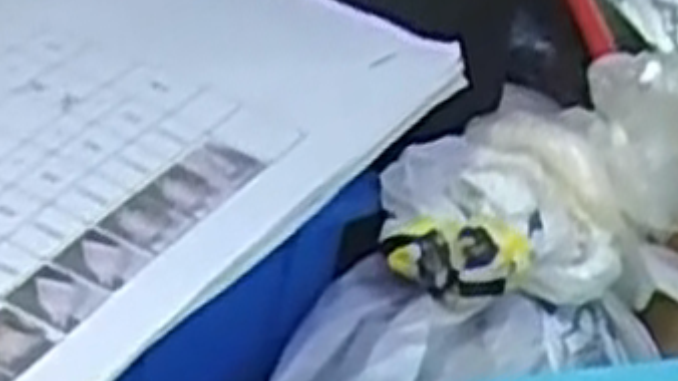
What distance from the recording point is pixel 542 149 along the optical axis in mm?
489

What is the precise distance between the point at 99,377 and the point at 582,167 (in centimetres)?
19.0

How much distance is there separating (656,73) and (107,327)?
201mm

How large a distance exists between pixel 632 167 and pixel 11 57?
20.1 cm

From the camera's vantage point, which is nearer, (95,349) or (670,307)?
(95,349)

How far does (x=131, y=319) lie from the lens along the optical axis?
377 mm

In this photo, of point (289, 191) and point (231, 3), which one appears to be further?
point (231, 3)

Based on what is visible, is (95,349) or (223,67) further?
(223,67)

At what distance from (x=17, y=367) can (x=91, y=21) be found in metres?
0.162

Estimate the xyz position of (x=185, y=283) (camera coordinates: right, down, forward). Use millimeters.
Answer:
(-40, 25, 390)

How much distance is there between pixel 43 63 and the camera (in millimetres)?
470

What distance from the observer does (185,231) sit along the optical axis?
407mm

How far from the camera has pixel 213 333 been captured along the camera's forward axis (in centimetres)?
48.1

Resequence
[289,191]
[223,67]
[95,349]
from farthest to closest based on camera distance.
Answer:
1. [223,67]
2. [289,191]
3. [95,349]

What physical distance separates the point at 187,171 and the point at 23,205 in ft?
0.159

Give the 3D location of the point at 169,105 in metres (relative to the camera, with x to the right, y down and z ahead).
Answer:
(-0.052, -0.026, 0.452)

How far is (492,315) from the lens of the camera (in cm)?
47.4

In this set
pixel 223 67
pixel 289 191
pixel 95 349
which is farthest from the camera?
pixel 223 67

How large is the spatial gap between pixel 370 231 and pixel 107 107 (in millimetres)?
100

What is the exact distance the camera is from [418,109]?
1.516 ft

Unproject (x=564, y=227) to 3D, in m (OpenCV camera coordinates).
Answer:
(0.070, 0.012, 0.472)

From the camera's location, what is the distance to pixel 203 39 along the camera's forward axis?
0.483m

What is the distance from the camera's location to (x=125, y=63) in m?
0.470
